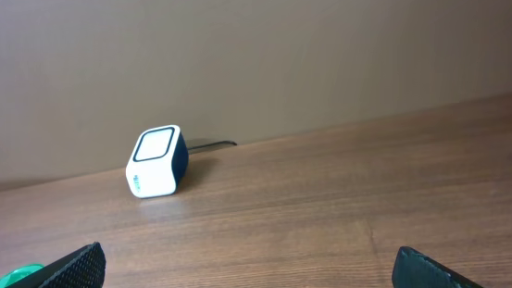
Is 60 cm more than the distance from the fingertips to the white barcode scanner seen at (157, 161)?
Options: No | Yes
Yes

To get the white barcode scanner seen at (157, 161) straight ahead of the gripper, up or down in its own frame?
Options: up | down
down

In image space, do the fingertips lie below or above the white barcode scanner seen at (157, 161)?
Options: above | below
below

